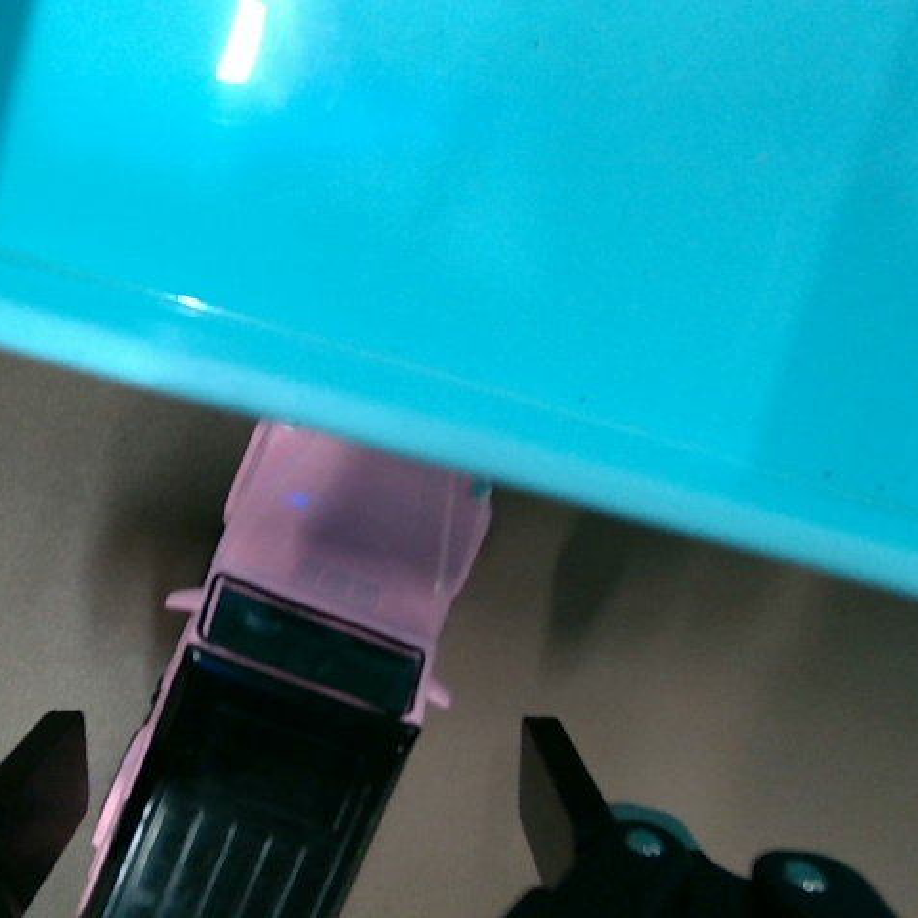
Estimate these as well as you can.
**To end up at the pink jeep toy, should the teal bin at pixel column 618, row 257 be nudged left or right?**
Left.

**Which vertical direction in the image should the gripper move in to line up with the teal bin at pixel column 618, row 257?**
Up.

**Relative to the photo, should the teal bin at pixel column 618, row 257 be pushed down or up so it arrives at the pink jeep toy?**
Down.

